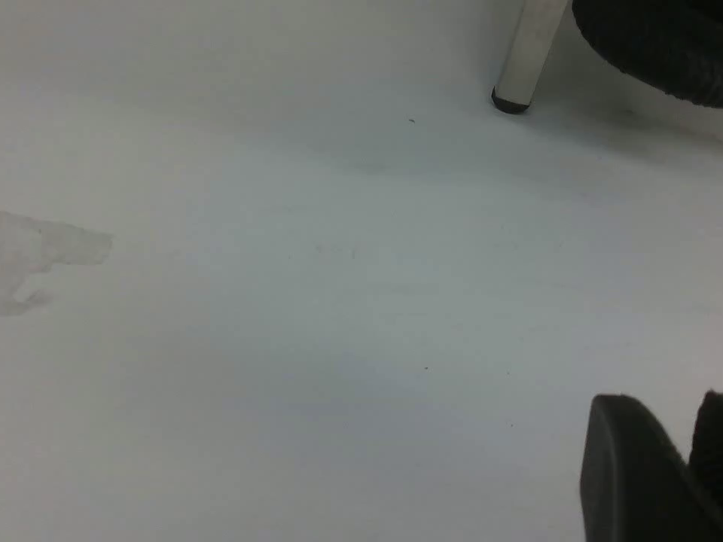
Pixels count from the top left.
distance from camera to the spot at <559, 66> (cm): 43.5
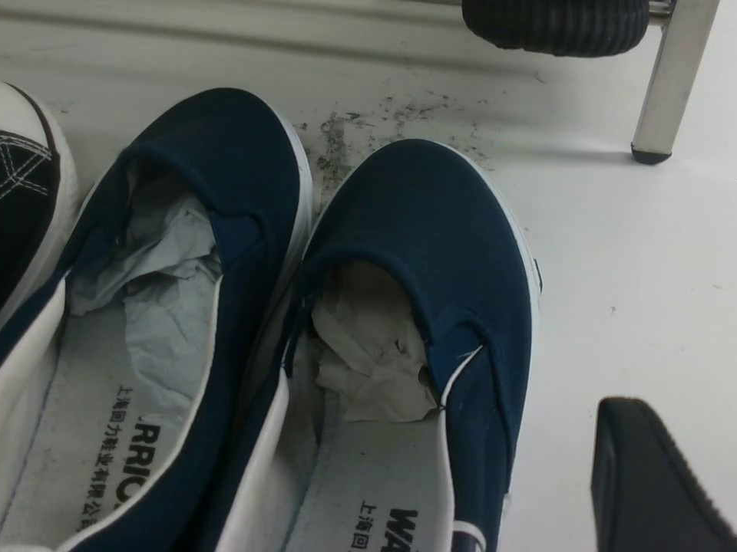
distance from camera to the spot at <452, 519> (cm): 16.3
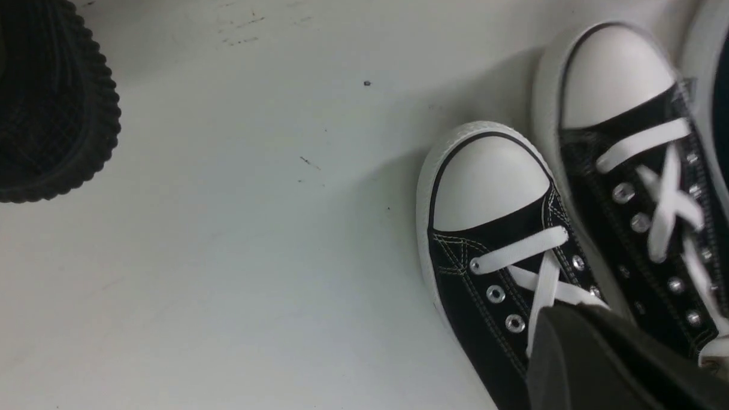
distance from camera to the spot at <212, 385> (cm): 34.5
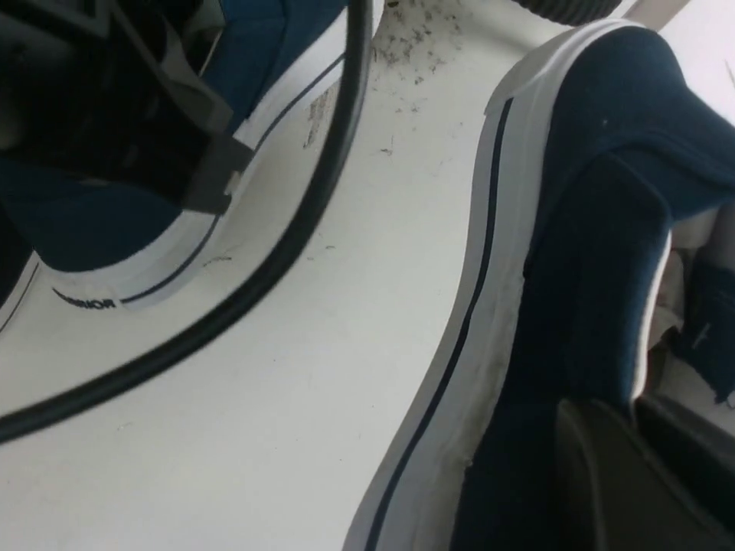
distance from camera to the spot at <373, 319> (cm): 38.9
